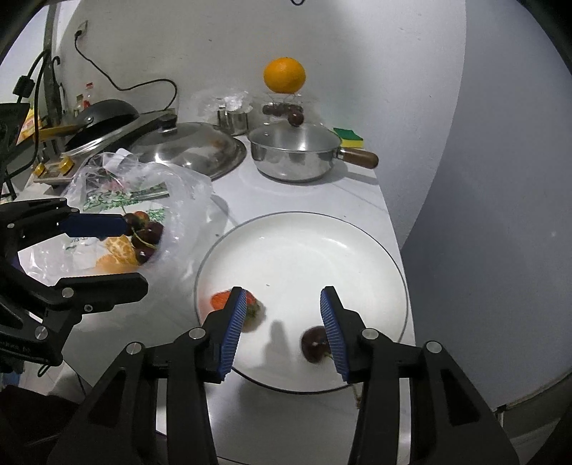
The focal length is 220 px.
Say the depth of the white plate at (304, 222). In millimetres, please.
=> 244
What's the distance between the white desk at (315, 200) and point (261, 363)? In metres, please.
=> 0.246
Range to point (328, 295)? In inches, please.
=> 4.2
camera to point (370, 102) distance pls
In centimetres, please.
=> 50.0
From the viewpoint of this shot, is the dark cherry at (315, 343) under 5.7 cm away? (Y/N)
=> N
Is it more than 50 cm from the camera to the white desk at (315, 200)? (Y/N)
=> N
